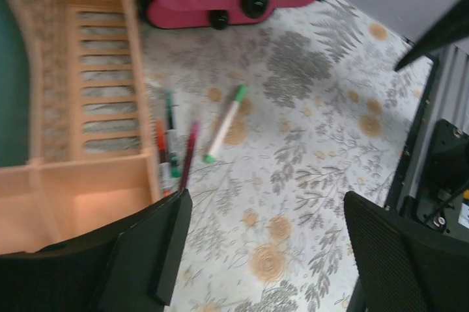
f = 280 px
The horizontal offset in the image from the tool tip to the peach organizer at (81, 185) is 176 mm left.
